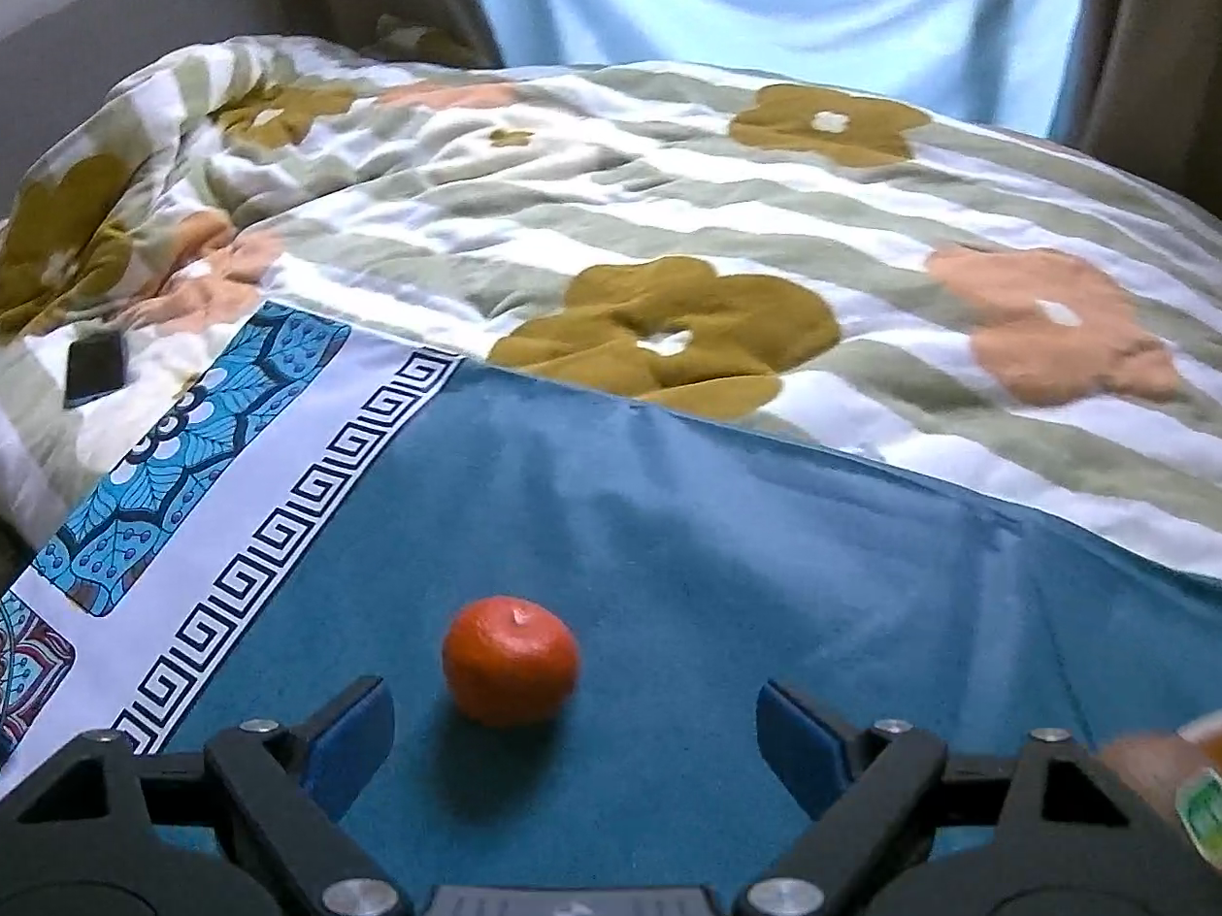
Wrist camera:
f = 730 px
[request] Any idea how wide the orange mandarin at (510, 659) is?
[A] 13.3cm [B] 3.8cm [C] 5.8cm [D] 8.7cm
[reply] [B] 3.8cm
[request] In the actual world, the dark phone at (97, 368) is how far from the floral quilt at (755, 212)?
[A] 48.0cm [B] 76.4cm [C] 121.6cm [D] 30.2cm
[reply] [B] 76.4cm
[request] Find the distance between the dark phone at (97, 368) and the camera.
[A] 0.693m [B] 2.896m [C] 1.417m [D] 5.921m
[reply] [A] 0.693m
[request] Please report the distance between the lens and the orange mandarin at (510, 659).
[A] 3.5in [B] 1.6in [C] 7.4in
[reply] [C] 7.4in
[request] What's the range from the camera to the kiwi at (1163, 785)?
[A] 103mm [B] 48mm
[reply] [A] 103mm
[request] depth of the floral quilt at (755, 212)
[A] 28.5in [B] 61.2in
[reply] [A] 28.5in
